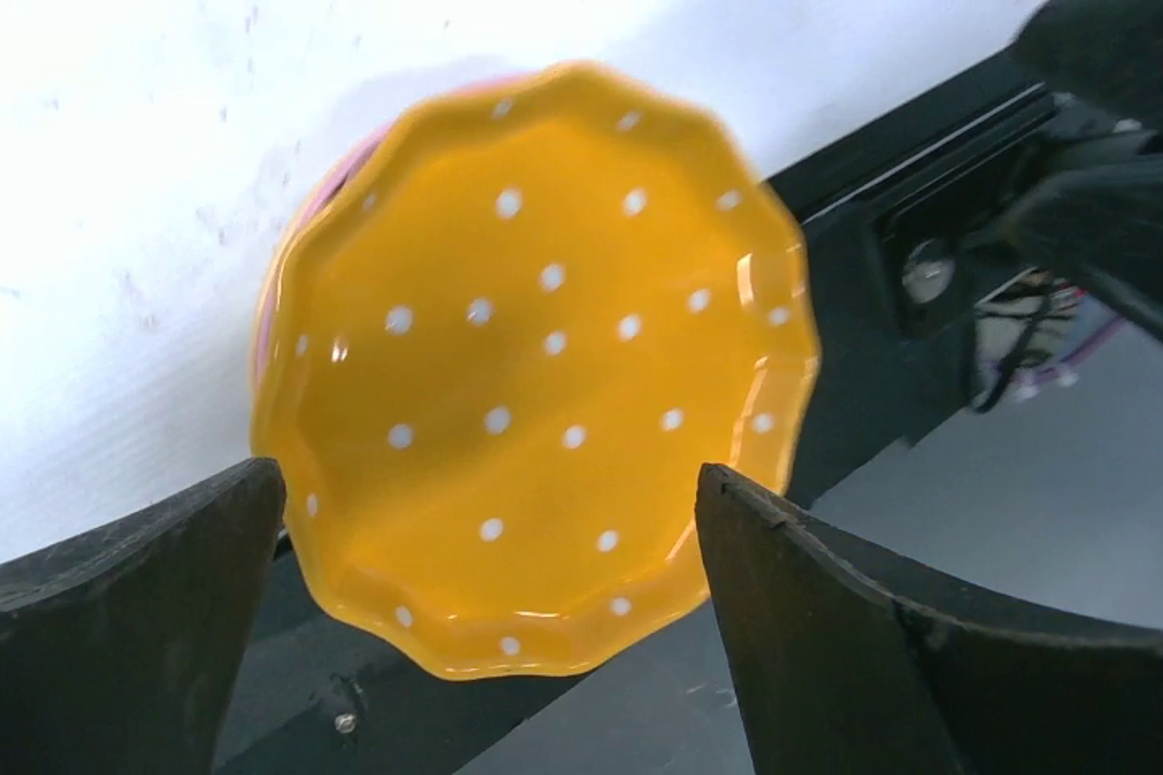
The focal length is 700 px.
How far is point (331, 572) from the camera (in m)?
0.206
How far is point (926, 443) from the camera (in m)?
0.385
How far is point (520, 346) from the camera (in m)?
0.227
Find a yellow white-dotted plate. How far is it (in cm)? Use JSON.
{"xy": [541, 330], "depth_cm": 22.9}
